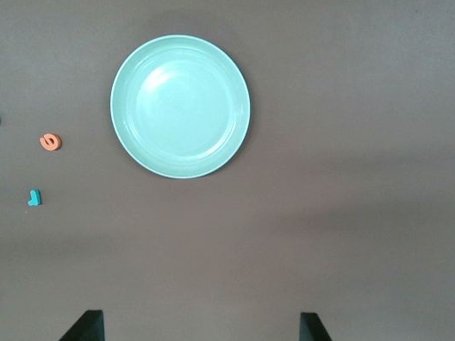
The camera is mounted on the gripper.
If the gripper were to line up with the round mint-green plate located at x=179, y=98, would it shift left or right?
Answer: Left.
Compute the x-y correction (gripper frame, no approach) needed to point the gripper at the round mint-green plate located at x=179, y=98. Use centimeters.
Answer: 5.6cm left; 16.8cm up.
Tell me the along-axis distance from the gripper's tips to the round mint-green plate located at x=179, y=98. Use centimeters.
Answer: 34.8cm.
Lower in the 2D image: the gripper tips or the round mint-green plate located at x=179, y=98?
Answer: The gripper tips.
